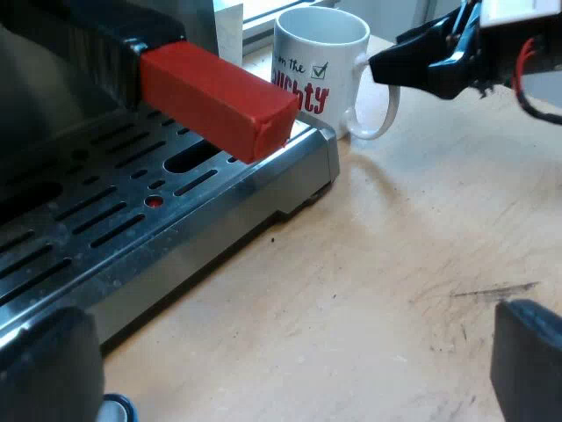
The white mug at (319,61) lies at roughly 42.6 cm from the camera.
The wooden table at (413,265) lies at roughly 37.7 cm from the camera.
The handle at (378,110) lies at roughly 53.2 cm from the camera.
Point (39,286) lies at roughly 25.9 cm from the camera.
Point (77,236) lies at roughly 28.6 cm from the camera.
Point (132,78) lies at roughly 15.8 cm from the camera.
